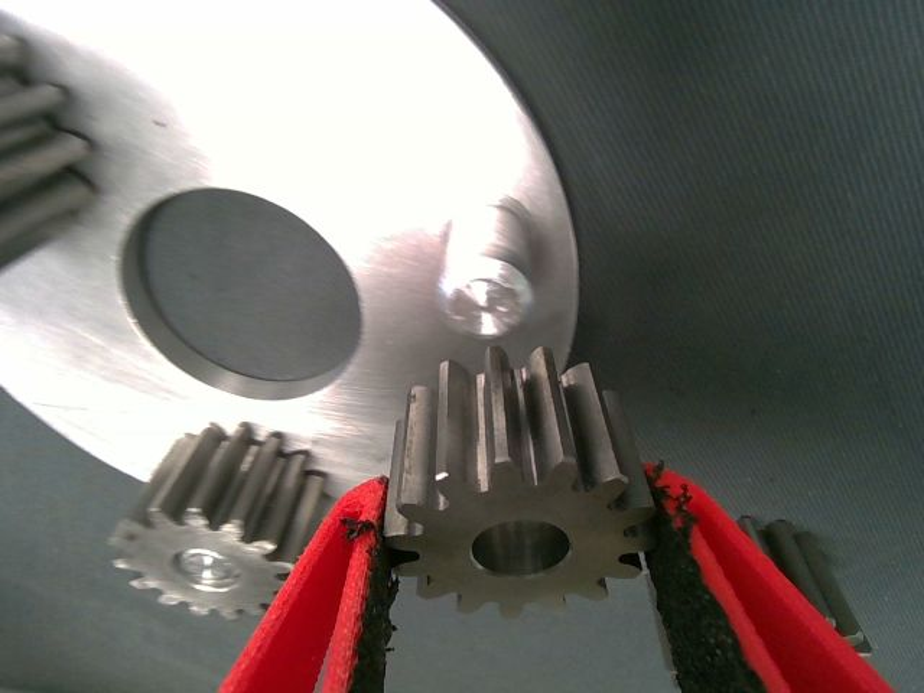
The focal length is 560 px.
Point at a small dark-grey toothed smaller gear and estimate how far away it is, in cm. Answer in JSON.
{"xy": [217, 533], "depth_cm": 11.7}
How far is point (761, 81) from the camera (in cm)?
9.4
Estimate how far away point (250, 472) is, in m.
0.128
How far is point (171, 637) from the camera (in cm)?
21.3
